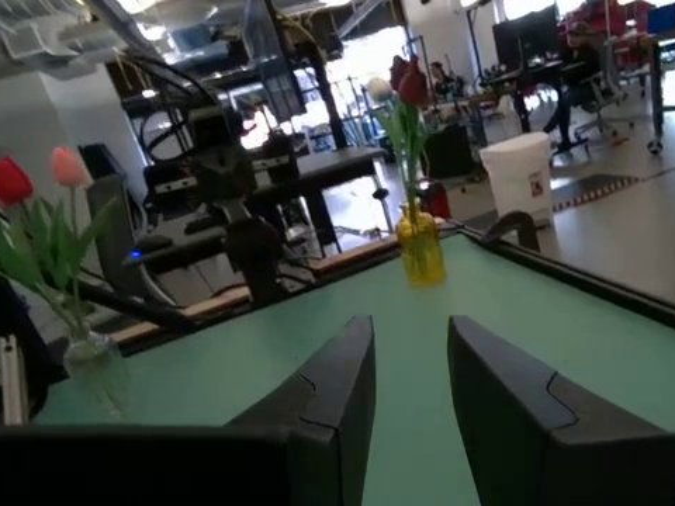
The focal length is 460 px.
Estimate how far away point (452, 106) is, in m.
5.303
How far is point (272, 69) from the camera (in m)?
1.339
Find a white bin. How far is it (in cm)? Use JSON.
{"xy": [515, 159], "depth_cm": 295.0}
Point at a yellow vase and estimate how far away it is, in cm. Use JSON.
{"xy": [418, 238], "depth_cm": 68.6}
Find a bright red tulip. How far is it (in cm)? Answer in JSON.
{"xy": [9, 180], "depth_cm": 45.7}
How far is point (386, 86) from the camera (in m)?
0.702
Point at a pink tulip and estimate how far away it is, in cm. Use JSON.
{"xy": [68, 169], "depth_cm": 53.3}
